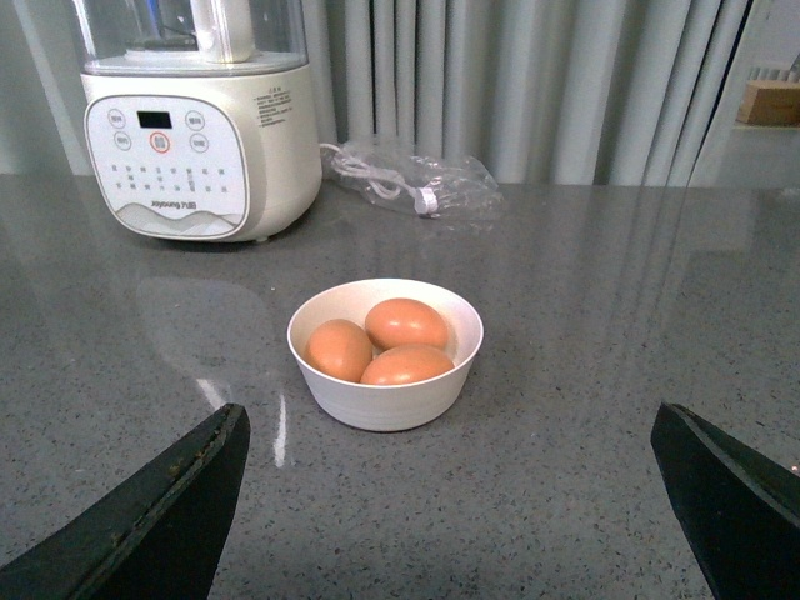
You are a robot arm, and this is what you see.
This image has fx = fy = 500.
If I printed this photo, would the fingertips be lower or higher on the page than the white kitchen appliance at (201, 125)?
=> Lower
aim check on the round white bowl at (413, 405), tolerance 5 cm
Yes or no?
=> No
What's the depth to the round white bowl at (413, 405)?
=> About 27.0 cm
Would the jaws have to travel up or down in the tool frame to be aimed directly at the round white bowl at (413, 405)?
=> Down
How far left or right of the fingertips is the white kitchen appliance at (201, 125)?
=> Left by 18.0 cm
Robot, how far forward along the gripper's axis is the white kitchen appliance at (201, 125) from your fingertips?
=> About 36.9 cm
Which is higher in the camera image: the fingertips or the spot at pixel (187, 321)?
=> The spot at pixel (187, 321)
